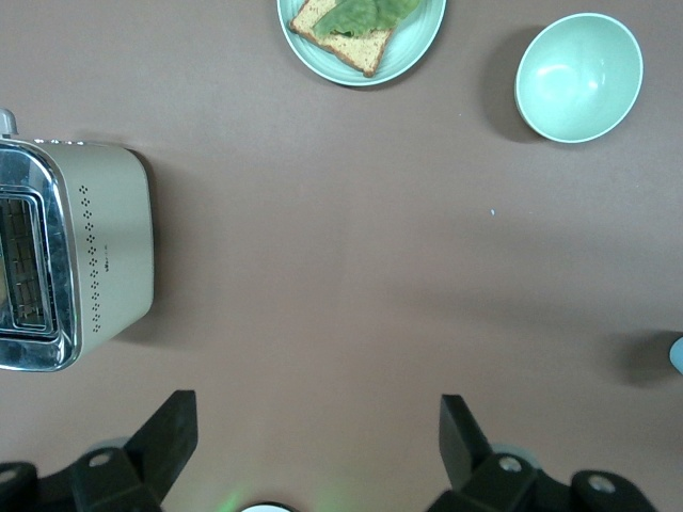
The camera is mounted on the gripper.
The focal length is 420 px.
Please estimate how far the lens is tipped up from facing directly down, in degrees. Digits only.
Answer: 14
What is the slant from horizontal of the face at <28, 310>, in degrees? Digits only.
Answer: 8
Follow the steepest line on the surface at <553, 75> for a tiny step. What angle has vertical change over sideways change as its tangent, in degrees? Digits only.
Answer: 5
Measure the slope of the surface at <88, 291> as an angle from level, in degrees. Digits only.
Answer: 87
